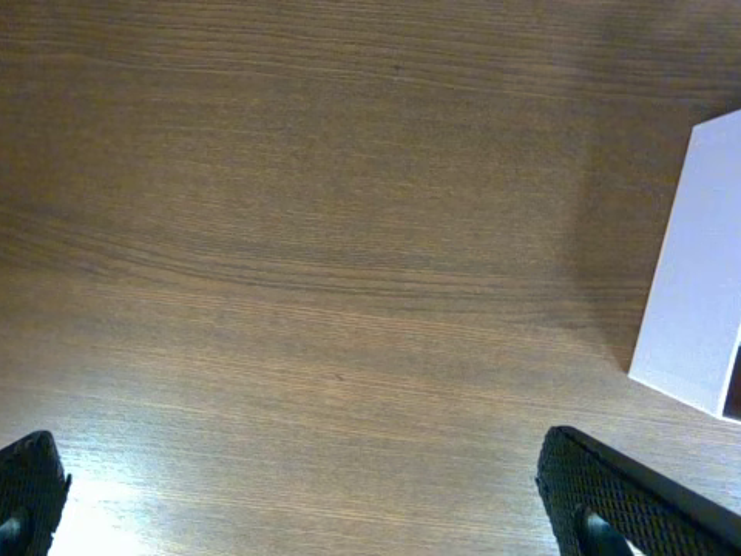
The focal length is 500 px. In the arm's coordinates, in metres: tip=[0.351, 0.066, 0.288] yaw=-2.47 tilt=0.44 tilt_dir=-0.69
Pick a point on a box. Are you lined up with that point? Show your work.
Box: pixel (670, 365)
Where the gripper would land: (345, 311)
Gap right in the picture ≈ 0.218 m
Gap up in the picture ≈ -0.028 m
Picture right, in the arm's axes = (cos(yaw), sin(yaw)) = (cos(-2.47), sin(-2.47)) = (-0.783, -0.622)
Picture up, in the arm's axes = (-sin(yaw), cos(yaw)) = (0.622, -0.783)
Move = gap right × picture right + gap up × picture up = 0.218 × (-0.783, -0.622) + (-0.028) × (0.622, -0.783) = (-0.188, -0.114) m
Goal = tip + move = (0.351, 0.066) + (-0.188, -0.114) = (0.163, -0.048) m
Length of the move = √((-0.188)² + (-0.114)²) = 0.220 m
Lined up (within 0.02 m)? 0.220 ≥ 0.02, so no
